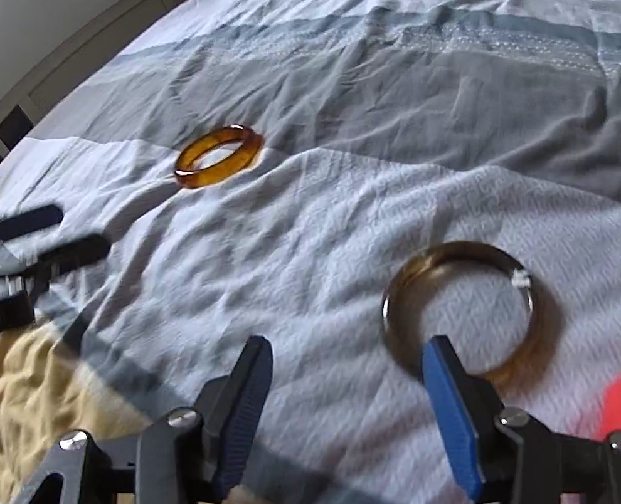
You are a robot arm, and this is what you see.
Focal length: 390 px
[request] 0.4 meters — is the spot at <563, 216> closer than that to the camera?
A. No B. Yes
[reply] B
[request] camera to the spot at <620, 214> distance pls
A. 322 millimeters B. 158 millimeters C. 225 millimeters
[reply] B
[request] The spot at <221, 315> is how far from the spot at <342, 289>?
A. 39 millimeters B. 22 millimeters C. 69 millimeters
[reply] C
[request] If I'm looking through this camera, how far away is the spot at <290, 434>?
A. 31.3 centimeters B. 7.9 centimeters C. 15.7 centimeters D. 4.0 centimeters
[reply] C
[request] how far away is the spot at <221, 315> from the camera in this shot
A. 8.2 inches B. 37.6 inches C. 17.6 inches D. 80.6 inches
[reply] A
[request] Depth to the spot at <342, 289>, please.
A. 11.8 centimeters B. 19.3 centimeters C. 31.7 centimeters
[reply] B
